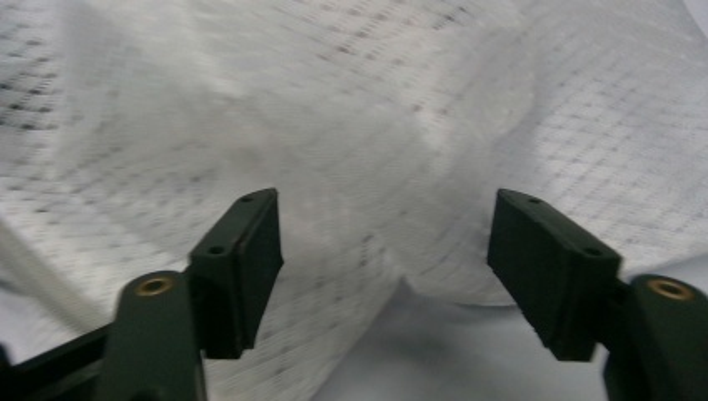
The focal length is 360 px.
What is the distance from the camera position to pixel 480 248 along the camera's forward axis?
0.397 ft

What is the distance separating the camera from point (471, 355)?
0.374ft

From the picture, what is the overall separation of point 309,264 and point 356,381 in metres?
0.042

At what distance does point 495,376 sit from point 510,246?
0.045m

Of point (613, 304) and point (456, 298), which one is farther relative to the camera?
point (456, 298)

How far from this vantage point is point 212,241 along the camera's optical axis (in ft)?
0.253

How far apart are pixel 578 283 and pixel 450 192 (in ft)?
0.203

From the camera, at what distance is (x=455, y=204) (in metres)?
0.126

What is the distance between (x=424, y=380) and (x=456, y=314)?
24 millimetres

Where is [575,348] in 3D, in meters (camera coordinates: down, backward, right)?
(0.030, -0.073, 0.045)

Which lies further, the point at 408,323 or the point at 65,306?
the point at 65,306

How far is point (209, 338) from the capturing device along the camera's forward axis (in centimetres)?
7.6

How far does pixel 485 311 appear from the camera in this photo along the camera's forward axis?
0.394 feet

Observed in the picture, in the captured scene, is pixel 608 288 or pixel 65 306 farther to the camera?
pixel 65 306

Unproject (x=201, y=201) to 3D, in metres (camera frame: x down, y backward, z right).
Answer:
(0.000, -0.162, -0.068)

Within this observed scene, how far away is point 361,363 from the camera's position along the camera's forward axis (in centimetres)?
11.9

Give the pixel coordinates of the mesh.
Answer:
(334, 126)

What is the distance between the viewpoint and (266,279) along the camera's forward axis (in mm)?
91
